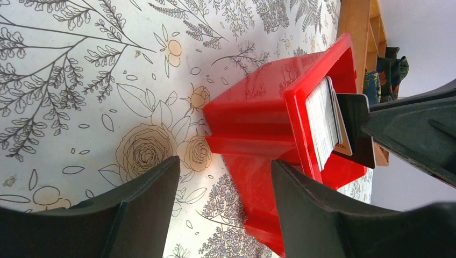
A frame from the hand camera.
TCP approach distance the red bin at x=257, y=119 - 1.2 centimeters
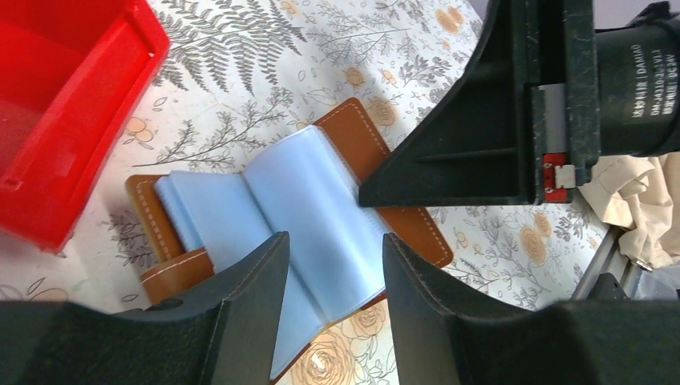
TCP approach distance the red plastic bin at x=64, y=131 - 1.9 centimeters
